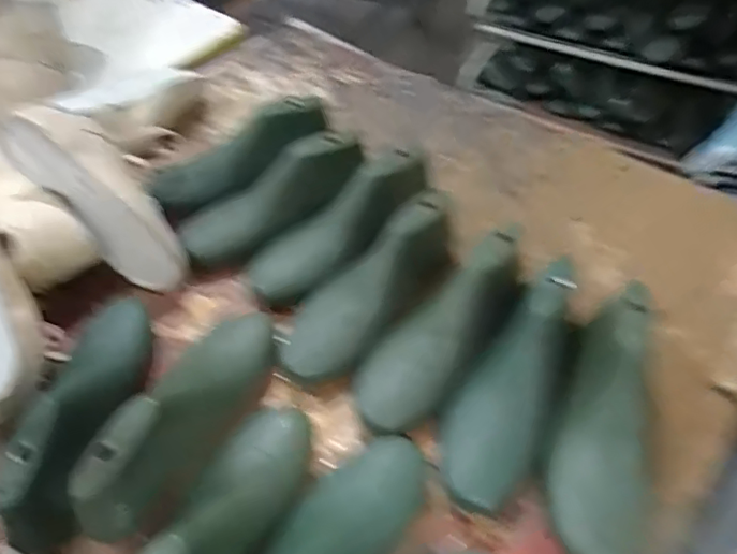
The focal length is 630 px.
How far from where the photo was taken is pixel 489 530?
0.545 m

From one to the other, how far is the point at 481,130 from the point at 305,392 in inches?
18.60

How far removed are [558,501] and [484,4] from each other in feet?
3.887

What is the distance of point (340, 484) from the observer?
539mm

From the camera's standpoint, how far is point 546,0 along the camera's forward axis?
4.537ft

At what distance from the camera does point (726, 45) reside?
50.11 inches

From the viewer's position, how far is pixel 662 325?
0.661 meters

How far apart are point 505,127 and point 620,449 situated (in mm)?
487

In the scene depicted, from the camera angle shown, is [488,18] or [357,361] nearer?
[357,361]

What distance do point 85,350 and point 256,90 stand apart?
526 millimetres

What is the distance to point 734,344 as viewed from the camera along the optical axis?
0.664 metres

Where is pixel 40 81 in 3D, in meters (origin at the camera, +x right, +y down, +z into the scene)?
(-0.432, -0.258, 0.780)

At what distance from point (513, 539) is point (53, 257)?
51.0 cm

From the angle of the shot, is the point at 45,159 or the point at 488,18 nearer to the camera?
the point at 45,159

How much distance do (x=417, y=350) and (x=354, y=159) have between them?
0.226 m

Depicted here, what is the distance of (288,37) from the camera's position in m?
0.997

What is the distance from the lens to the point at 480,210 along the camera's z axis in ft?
2.504

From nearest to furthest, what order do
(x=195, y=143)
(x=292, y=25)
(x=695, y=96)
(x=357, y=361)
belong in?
(x=357, y=361), (x=195, y=143), (x=292, y=25), (x=695, y=96)

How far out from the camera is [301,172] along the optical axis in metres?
0.711

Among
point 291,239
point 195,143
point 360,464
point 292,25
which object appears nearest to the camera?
point 360,464

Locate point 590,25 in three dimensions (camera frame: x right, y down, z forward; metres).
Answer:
(0.466, -0.535, 1.377)

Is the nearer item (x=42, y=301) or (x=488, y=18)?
(x=42, y=301)

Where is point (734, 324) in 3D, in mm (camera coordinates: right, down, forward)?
(365, 47, 676)
